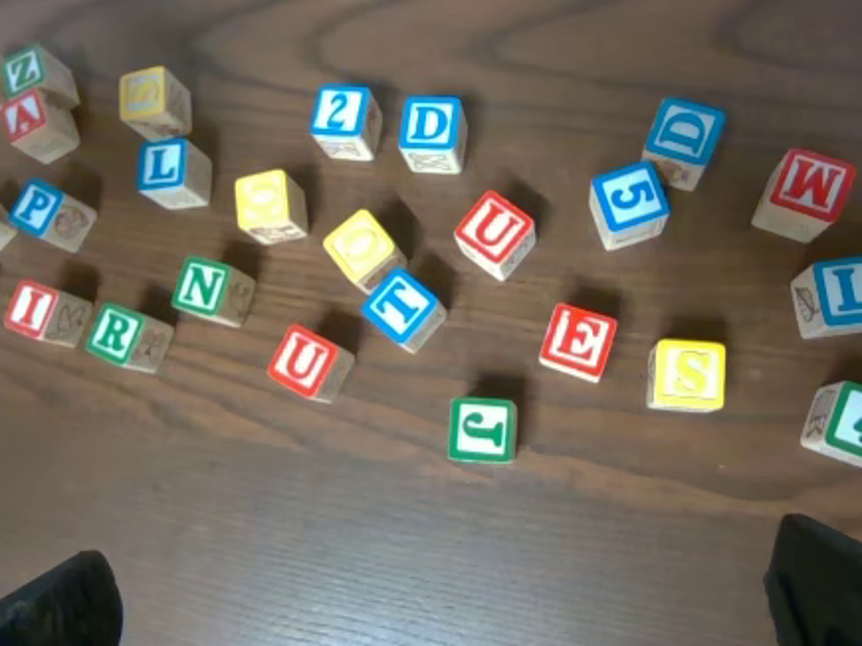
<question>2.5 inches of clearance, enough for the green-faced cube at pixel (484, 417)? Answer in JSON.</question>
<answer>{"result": true}</answer>
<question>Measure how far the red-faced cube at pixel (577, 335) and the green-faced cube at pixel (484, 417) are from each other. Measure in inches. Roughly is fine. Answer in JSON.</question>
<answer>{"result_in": 2}</answer>
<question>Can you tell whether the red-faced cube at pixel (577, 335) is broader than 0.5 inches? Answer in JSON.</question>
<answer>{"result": true}</answer>
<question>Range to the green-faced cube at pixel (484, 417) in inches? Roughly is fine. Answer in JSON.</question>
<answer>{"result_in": 12}</answer>
